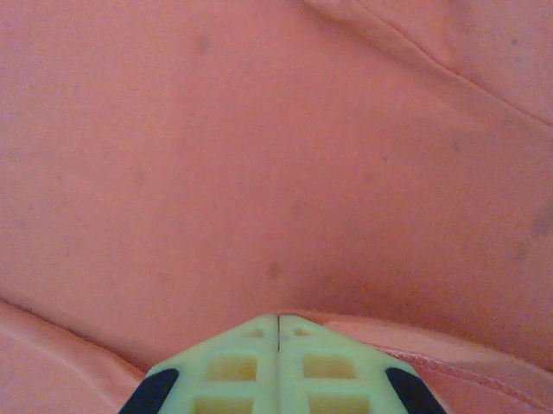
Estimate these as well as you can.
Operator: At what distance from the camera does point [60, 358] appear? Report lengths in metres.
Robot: Approx. 0.176 metres.
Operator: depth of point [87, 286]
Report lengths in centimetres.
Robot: Approx. 16.9 centimetres.
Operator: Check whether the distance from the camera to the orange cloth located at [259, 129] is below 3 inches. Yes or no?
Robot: No.
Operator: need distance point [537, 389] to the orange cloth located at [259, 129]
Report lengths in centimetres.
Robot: Approx. 14.0 centimetres.
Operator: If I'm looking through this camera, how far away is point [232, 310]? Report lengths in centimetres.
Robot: Approx. 15.2 centimetres.
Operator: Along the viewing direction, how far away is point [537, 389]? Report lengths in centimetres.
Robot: Approx. 11.7 centimetres.
